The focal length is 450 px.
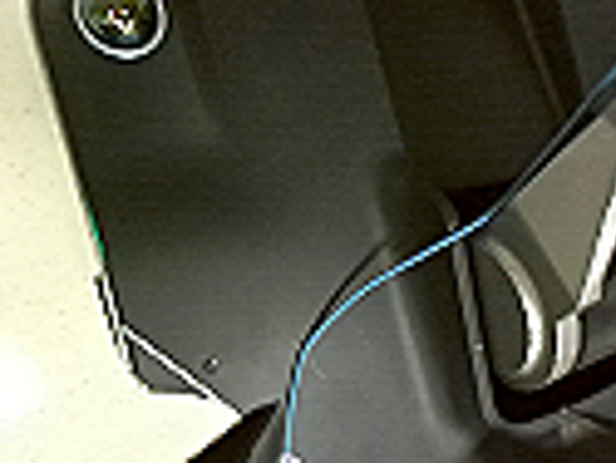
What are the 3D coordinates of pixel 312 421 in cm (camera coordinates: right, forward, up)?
(0.4, 31.3, -13.3)

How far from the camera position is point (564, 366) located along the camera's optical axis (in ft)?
0.88

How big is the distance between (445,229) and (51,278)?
0.49m

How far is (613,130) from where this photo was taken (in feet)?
0.68

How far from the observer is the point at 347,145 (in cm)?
34.3

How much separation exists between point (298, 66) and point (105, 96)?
13.4 centimetres

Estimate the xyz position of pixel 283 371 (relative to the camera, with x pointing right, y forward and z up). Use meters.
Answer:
(-0.016, 0.308, -0.096)

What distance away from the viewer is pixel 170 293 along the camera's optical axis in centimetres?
30.4

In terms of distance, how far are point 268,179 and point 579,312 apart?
22.3cm

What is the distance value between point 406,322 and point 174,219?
17.9 centimetres

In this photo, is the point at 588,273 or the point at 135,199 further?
the point at 135,199

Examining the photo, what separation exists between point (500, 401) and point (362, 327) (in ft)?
0.40

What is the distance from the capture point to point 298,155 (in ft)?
1.10

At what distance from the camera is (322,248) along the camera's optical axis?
1.068ft

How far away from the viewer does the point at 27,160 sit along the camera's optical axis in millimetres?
561

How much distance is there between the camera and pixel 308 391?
1.025 ft

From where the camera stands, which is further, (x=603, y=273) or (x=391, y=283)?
(x=391, y=283)

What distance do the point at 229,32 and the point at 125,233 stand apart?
162mm

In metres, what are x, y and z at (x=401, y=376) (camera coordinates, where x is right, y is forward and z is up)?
(0.069, 0.324, -0.107)

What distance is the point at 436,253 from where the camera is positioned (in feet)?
1.03
